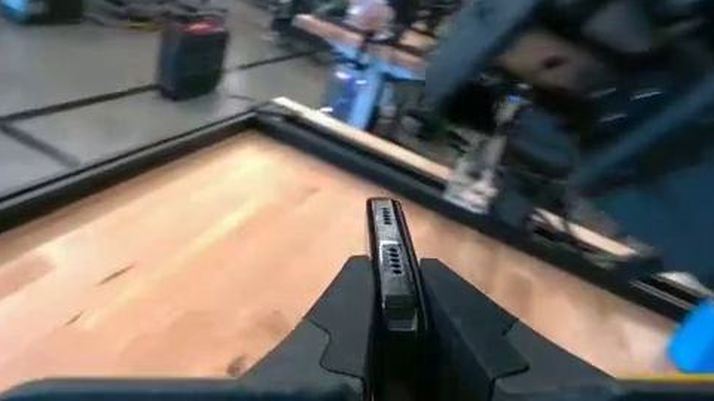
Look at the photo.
(1) Depth reading at the spot at pixel [387, 181]?
Solution: Around 65.7 centimetres.
(2) I'd like the distance from the camera to the phone at [388, 260].
Solution: Around 9.9 centimetres.
(3) Work out how much farther the spot at pixel [197, 281] lies from the camera than the spot at pixel [113, 358] does.
Solution: Around 8.9 centimetres.
